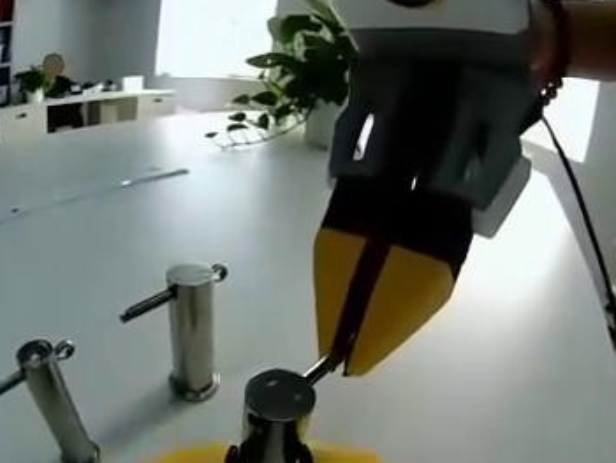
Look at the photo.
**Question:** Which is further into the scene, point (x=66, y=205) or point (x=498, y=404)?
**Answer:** Point (x=66, y=205)

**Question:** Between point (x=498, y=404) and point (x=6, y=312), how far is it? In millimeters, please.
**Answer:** 319 mm

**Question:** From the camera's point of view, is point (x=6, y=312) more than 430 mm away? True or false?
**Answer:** False

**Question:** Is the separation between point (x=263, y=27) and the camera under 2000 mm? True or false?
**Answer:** False

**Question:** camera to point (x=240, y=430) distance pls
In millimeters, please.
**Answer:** 148 mm

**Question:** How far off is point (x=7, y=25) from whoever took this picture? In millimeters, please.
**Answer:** 3046 mm

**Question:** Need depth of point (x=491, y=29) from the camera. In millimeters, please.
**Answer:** 104 mm

